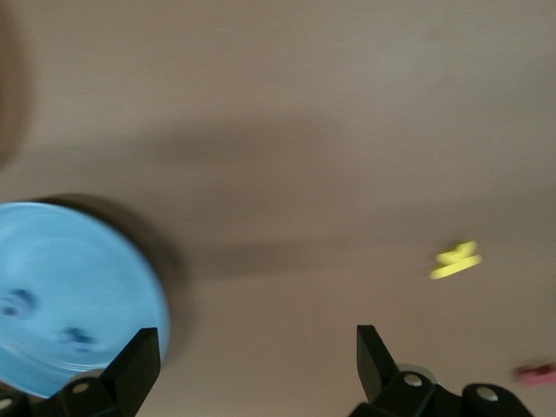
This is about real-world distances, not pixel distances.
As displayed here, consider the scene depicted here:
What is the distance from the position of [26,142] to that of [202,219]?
15.6 cm

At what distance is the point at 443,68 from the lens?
0.776 feet

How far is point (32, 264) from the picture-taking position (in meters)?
0.300

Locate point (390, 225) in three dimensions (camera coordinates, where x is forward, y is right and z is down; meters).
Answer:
(0.273, 0.090, 0.013)

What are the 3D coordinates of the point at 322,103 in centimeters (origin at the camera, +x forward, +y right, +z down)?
(24.9, 3.2, -7.9)

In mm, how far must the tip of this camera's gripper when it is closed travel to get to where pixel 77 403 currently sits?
83

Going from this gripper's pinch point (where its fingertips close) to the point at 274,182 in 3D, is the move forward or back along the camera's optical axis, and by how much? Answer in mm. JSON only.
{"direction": "forward", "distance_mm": 105}

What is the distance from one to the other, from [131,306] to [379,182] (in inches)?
9.57

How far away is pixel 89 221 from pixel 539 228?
0.361m

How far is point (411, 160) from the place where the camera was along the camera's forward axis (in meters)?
0.257

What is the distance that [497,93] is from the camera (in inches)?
9.42

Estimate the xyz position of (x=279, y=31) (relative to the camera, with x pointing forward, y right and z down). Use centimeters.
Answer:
(23.6, 0.0, -12.6)

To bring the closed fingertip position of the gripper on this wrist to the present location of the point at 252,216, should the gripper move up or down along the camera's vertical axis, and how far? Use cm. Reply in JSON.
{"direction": "up", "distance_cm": 5.4}

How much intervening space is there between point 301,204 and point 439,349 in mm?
186

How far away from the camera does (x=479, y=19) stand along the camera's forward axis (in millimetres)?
226

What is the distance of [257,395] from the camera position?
1.094 feet

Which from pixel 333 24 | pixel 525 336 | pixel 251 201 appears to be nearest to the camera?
pixel 333 24

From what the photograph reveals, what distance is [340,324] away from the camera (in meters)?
0.303

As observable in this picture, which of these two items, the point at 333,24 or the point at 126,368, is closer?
the point at 126,368

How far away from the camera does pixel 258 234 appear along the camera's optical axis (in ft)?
0.927

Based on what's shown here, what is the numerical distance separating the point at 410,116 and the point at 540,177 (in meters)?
0.112

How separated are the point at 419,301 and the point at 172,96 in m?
0.265

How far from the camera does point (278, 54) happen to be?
24.1 centimetres

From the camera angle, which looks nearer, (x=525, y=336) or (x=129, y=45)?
(x=129, y=45)

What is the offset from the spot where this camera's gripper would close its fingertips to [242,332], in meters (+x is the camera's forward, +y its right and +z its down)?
(0.148, -0.024, 0.054)

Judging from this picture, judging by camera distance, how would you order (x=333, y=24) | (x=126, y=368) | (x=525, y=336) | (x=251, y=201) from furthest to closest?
(x=525, y=336) > (x=251, y=201) > (x=333, y=24) > (x=126, y=368)

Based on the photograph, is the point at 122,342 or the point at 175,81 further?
the point at 122,342
